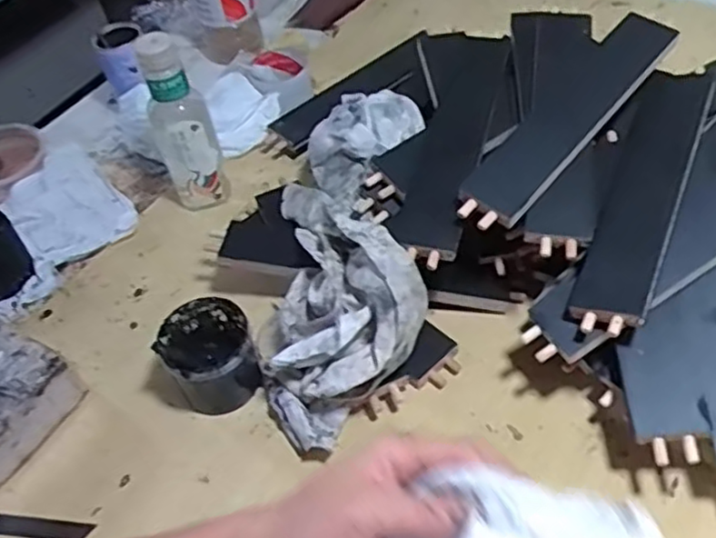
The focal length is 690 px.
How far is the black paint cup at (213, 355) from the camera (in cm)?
61.7
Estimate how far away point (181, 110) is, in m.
0.704
